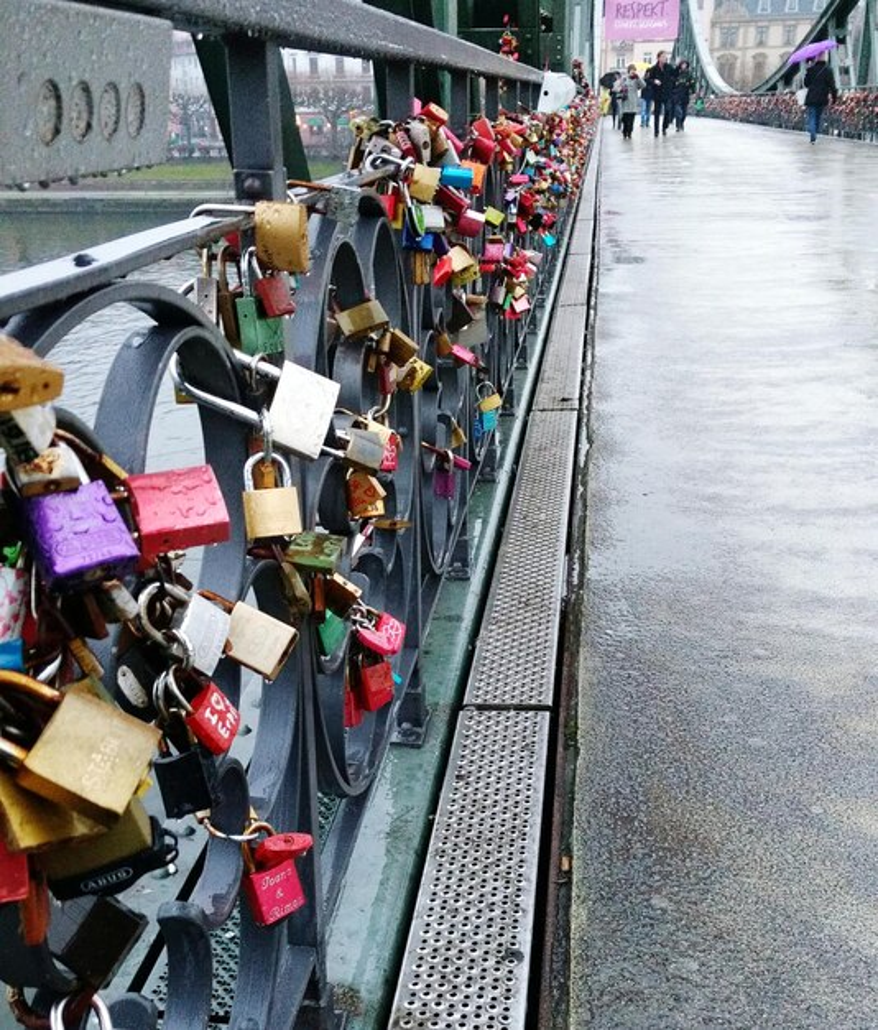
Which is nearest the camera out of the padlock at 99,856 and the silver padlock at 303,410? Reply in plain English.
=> Going with the padlock.
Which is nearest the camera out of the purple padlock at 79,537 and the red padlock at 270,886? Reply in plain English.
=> Going with the purple padlock.
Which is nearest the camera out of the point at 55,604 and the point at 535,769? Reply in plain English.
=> Going with the point at 55,604.
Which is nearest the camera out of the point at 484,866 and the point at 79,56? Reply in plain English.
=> Going with the point at 79,56.
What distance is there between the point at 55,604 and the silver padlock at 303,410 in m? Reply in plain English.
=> Best guess: 0.288 m.
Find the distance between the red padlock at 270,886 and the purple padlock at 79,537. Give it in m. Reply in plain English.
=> Around 0.379 m, point to point.
